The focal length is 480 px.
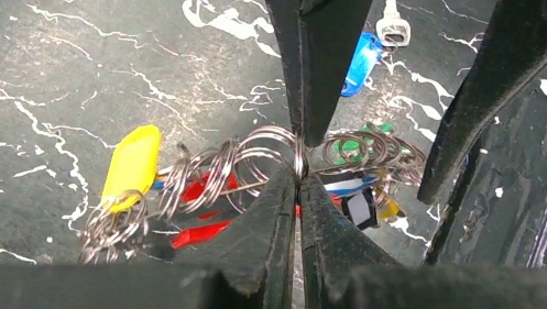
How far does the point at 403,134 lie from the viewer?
315 mm

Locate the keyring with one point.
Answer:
(259, 154)

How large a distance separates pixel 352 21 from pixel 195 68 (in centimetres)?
17.6

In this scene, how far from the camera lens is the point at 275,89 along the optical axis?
0.308m

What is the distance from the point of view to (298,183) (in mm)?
127

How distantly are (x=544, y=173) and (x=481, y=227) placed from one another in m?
0.063

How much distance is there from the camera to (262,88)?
1.006ft

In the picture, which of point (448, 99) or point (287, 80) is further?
point (448, 99)

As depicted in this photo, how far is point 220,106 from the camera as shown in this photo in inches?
11.90

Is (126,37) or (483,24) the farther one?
(483,24)

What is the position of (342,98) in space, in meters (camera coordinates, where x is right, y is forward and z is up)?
(0.046, 0.313, 0.037)

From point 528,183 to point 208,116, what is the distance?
0.225 m

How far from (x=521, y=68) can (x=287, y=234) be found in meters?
0.058

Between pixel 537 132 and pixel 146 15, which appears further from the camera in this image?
pixel 537 132

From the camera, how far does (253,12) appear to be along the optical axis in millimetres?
312

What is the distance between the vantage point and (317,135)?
0.511ft

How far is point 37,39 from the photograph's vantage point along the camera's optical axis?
29.3 centimetres

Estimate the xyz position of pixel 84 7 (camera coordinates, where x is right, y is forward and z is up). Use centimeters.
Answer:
(-11.8, 29.9, 9.3)
